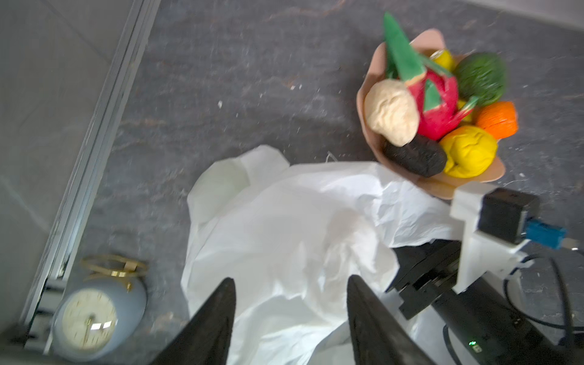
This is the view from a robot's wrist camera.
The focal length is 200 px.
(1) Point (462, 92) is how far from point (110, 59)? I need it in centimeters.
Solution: 61.3 centimeters
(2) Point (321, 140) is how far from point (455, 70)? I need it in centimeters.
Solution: 22.0 centimeters
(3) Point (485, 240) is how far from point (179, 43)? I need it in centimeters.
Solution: 49.8 centimeters
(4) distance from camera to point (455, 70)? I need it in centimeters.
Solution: 30.7 centimeters
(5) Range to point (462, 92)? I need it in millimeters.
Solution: 301 millimeters
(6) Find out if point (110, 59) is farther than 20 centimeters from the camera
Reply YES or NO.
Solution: YES
